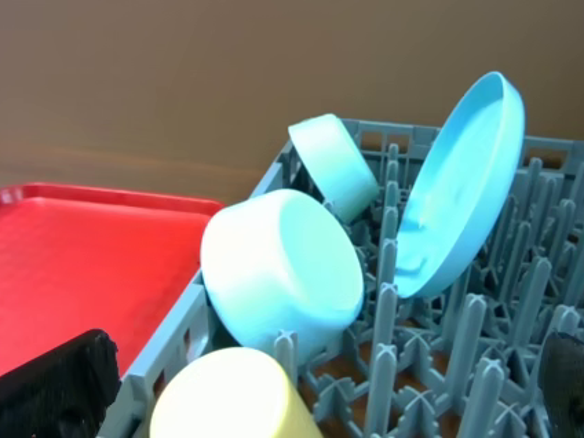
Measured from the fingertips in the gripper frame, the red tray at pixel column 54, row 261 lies 26.7 centimetres left, 17.1 centimetres down and 28.8 centimetres forward.
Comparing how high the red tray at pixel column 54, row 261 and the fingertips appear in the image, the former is higher.
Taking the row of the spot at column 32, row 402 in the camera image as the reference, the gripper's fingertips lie above it.
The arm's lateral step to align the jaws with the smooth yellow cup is 3.9 centimetres left.
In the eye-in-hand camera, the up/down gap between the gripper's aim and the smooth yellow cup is 7.8 centimetres down.
